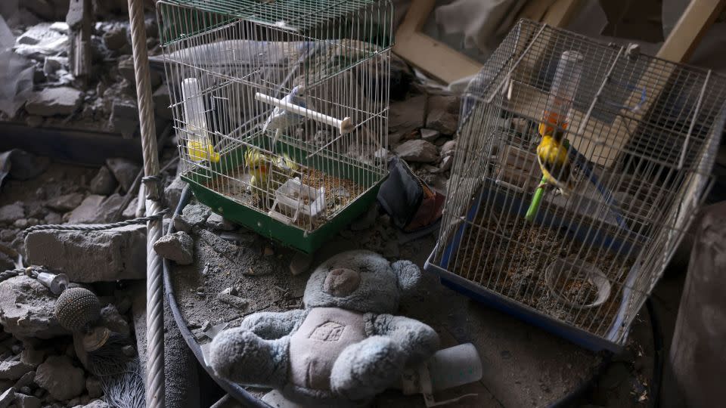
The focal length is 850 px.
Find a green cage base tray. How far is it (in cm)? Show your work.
Pixel: (278, 226)
Edge pixels: (197, 199), (364, 211)
Size in the image = √((364 - 197)² + (211 - 199)²) = 167 px
True size ≈ 31.7 cm
Depth = focal length · true size / size in the image = 850 · 31.7 / 167 = 161.3 cm
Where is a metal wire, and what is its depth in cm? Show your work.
Pixel: (97, 226)
Edge pixels: (25, 232), (162, 218)
Size in the image = √((162 - 25)² + (232 - 218)²) = 138 px
True size ≈ 27.8 cm
Depth = focal length · true size / size in the image = 850 · 27.8 / 138 = 171.2 cm
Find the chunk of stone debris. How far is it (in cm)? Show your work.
Pixel: (91, 252)
Edge pixels: (26, 249), (144, 255)
Size in the image = √((144 - 26)² + (255 - 249)²) = 118 px
True size ≈ 24.3 cm
Depth = focal length · true size / size in the image = 850 · 24.3 / 118 = 175.0 cm
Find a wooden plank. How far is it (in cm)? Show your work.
Pixel: (436, 58)
Edge pixels: (396, 43), (476, 72)
Size in the image = √((476 - 396)² + (72 - 43)²) = 85 px
True size ≈ 22.0 cm
Depth = focal length · true size / size in the image = 850 · 22.0 / 85 = 220.0 cm
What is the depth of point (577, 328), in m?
1.41
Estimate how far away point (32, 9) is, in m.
2.50
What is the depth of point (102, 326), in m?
1.70
